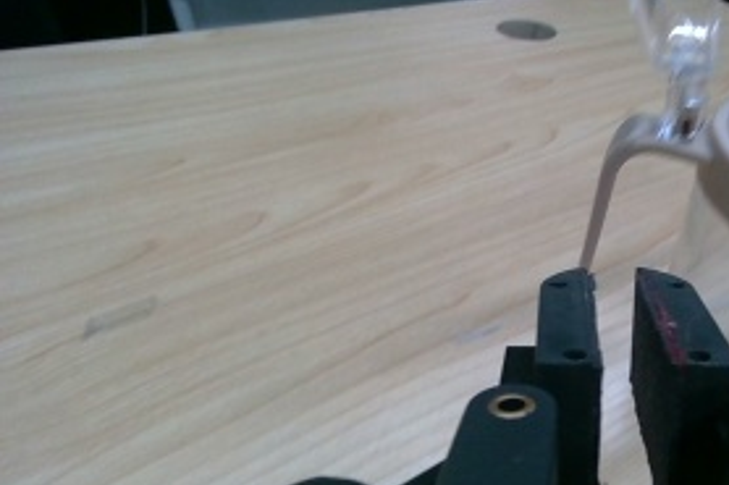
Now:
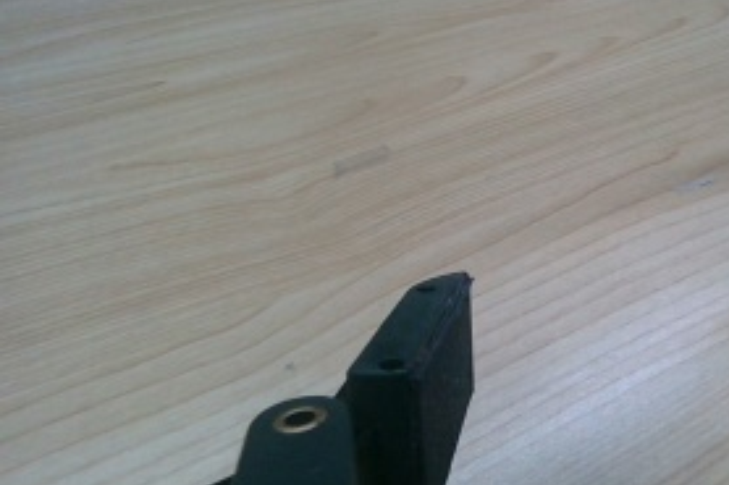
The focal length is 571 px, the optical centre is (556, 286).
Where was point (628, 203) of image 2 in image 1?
[403, 358]
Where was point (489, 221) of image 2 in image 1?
[246, 387]
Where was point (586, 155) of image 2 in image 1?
[372, 302]
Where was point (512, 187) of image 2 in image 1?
[283, 343]
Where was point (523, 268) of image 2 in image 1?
[269, 445]
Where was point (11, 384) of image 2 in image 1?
out of view
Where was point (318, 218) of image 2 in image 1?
[46, 392]
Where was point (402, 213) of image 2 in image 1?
[150, 381]
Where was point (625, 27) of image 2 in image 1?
[448, 153]
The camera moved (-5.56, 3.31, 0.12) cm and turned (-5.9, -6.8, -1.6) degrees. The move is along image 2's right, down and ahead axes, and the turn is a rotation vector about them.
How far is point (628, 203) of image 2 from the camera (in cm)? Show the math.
Same point in image 1: (403, 358)
Lens distortion: small
With the camera's turn undone = (403, 358) rotated by (5.9, 6.8, 1.6) degrees = (474, 295)
Parallax in x = 474 − 628 = -154 px
Pixels from centre = 474 − 556 = -82 px
Depth = (focal length × move right − pixels from centre × move ahead) ÷ parallax = (571 × (-5.56) − (-82) × 0.12) ÷ (-154) = (-3174.76 − (-9.84)) ÷ (-154) = -3164.92 ÷ (-154) = 20.6 cm
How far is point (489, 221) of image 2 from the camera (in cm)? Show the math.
Same point in image 1: (246, 387)
Lens distortion: small
With the camera's turn undone = (246, 387) rotated by (5.9, 6.8, 1.6) degrees = (330, 316)
Parallax in x = 330 − 489 = -159 px
Pixels from centre = 330 − 556 = -226 px
Depth = (focal length × move right − pixels from centre × move ahead) ÷ parallax = (571 × (-5.56) − (-226) × 0.12) ÷ (-159) = (-3174.76 − (-27.12)) ÷ (-159) = -3147.64 ÷ (-159) = 19.8 cm
